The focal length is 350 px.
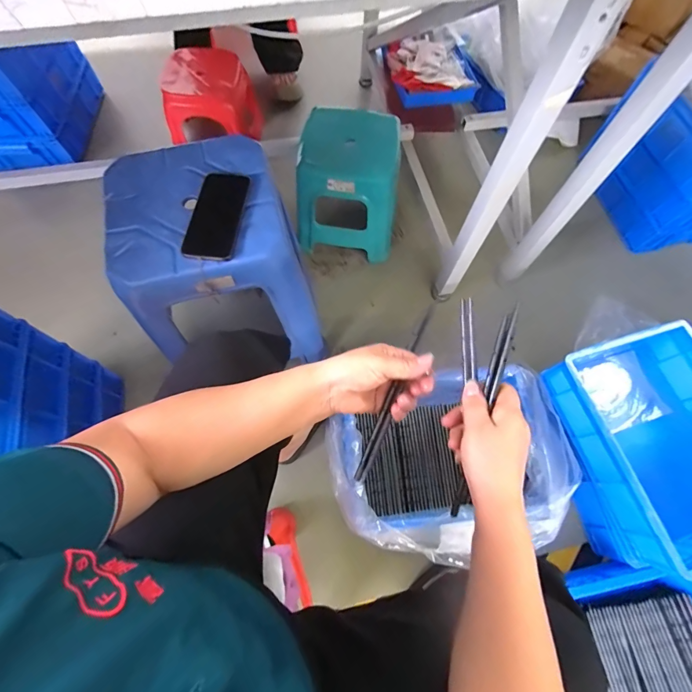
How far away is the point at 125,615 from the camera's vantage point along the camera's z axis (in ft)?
0.684

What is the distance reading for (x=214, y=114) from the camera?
1.000 meters

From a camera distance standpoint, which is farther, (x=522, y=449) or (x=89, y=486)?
(x=522, y=449)

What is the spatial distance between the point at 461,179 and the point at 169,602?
1.225 metres

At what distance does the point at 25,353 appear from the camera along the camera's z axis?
602mm

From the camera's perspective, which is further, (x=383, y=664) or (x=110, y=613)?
(x=383, y=664)

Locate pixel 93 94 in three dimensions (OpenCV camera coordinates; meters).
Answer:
(-0.845, -0.841, 1.179)

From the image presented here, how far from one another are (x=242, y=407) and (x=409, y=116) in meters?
1.092

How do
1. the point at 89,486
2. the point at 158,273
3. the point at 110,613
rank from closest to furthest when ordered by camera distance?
the point at 110,613 → the point at 89,486 → the point at 158,273

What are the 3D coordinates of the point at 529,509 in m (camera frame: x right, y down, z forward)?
(0.339, 0.304, 0.653)

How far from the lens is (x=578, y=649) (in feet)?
1.153

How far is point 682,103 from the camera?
0.890m

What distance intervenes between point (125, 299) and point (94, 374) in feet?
1.073

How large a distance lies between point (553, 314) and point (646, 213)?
1.175 feet

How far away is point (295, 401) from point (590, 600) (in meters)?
0.793

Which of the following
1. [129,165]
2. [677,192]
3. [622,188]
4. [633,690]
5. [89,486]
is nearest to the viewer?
[89,486]

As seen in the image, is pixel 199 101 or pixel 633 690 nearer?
pixel 633 690

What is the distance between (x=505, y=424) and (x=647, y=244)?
1101 millimetres

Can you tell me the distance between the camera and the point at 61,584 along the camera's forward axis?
19.7cm

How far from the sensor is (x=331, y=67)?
1.712 meters

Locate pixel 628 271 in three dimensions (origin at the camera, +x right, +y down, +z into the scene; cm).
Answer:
(81.5, -21.5, 101.5)

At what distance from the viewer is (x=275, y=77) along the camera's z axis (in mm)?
1188

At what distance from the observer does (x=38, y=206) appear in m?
1.010
